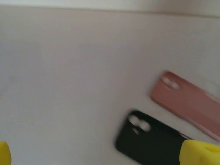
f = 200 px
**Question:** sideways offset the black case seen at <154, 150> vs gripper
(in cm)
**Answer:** 9.2 centimeters right

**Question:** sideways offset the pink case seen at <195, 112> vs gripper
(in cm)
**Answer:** 17.7 centimeters right

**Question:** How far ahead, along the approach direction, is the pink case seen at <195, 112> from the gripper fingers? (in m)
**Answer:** 0.216 meters

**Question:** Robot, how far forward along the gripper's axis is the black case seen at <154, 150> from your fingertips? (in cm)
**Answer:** 15.2 centimeters

